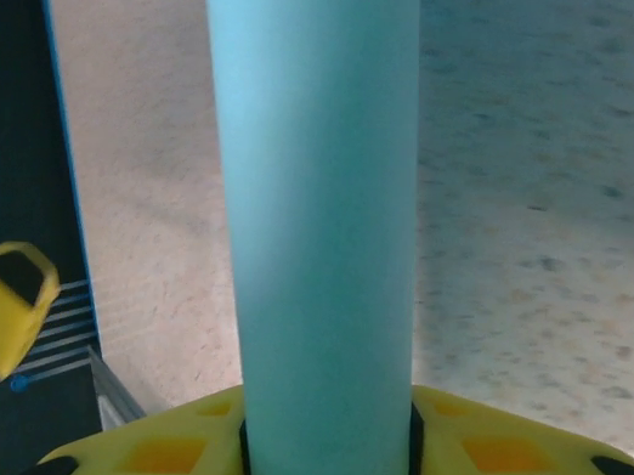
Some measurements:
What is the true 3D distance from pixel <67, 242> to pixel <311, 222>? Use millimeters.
609 mm.

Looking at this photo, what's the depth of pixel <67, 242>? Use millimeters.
582 mm.

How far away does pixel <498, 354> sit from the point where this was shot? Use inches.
6 in.

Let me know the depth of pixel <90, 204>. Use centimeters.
51 cm.

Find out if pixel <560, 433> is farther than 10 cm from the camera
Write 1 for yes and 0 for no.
0

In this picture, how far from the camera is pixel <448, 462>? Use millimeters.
61 mm.

